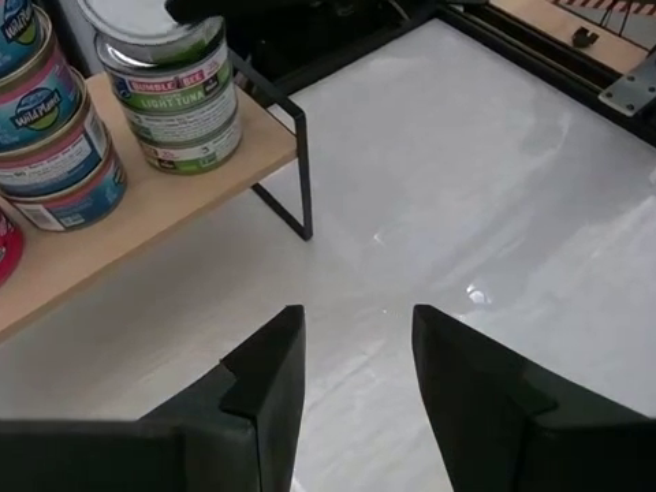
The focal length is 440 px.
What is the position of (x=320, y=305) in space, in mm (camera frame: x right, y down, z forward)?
(-8, 60, 450)

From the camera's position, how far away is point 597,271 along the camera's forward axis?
1.571 feet

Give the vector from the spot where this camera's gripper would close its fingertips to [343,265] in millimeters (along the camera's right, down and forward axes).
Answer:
(10, 1, 366)

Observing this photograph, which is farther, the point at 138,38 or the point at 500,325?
the point at 500,325

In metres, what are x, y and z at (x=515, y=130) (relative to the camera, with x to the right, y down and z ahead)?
(0.247, -0.152, 0.591)

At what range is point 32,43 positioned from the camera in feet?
0.723

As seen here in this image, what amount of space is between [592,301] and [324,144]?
0.351 m

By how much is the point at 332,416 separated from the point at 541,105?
504 millimetres

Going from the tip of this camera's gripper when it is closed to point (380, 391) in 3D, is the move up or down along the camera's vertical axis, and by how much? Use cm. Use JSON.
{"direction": "down", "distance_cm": 11.3}

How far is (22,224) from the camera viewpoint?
1.014 feet

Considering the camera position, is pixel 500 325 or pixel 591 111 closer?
pixel 500 325

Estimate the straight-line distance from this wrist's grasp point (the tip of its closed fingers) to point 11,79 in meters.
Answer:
0.224

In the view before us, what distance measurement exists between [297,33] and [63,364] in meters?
0.552

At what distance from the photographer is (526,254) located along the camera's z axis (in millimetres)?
489

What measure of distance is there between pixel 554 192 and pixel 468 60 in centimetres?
25.8

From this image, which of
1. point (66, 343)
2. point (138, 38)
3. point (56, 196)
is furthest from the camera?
point (66, 343)

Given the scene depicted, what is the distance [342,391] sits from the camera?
1.328ft

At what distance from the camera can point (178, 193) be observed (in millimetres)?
334

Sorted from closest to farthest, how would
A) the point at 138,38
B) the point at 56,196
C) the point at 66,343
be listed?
the point at 138,38
the point at 56,196
the point at 66,343

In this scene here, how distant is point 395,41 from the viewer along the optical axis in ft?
2.269

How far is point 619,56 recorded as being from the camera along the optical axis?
0.671 meters

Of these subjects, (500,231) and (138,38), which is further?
(500,231)

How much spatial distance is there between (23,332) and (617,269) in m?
0.616

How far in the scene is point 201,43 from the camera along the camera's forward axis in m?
0.265

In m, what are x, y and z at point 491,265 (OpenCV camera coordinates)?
(0.175, 0.021, 0.480)

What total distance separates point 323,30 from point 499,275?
45.7 cm

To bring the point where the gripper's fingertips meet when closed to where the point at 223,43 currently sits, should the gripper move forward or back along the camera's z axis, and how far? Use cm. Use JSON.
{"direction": "forward", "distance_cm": 17.4}
